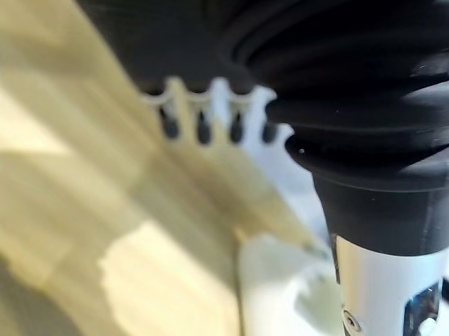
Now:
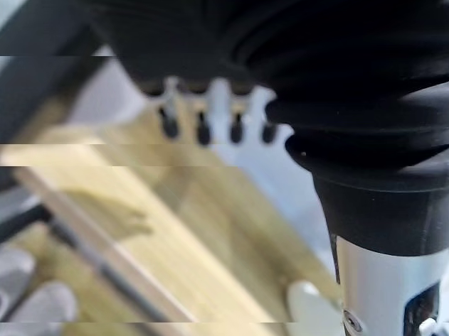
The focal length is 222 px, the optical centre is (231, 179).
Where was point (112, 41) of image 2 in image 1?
on the gripper
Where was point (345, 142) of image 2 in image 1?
on the gripper
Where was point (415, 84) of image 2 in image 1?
on the gripper
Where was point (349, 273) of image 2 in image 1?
on the gripper
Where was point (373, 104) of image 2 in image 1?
on the gripper
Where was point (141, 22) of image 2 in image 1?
on the gripper
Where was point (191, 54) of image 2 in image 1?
on the gripper
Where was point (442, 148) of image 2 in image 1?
on the gripper
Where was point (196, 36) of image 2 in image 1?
on the gripper
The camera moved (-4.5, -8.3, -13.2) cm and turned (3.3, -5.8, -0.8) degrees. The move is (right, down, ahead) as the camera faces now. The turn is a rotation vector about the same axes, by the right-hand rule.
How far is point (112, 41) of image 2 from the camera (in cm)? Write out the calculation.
Same point in image 1: it moves with the camera, so can't triangulate
Depth ≈ 8.2 cm
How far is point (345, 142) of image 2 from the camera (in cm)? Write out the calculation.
Same point in image 1: it moves with the camera, so can't triangulate
Depth ≈ 7.2 cm
